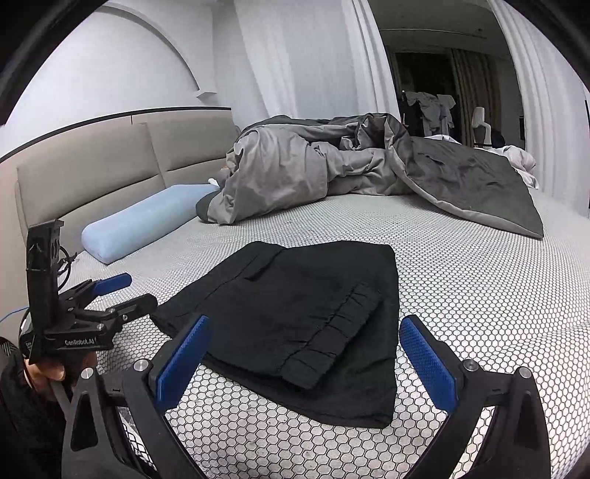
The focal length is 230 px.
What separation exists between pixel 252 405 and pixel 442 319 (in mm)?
221

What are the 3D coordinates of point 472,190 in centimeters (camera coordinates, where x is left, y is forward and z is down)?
(-52.1, 52.8, -19.7)

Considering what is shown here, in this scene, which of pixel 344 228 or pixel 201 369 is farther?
pixel 344 228

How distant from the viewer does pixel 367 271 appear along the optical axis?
29.0cm

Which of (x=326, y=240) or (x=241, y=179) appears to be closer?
(x=326, y=240)

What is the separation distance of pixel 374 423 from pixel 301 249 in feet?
0.90

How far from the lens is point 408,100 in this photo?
286.9 centimetres

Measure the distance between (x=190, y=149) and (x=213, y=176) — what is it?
28.5 centimetres

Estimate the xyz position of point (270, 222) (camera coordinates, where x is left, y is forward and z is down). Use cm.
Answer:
(10.0, 69.6, -10.2)

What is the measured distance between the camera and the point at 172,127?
1.20 m

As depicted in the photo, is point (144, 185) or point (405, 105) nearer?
point (144, 185)

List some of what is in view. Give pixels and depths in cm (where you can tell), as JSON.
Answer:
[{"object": "beige headboard", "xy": [110, 169]}, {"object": "light blue pillow", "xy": [143, 221], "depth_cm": 70.1}, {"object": "gathered elastic waistband", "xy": [332, 331], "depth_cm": 19.9}]

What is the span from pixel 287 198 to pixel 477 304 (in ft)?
2.02

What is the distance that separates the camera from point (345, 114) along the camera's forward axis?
150.9cm

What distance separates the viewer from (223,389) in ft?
0.58

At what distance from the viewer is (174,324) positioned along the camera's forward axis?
0.25m

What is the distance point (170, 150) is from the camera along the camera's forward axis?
120.5cm

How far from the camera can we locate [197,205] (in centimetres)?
80.4
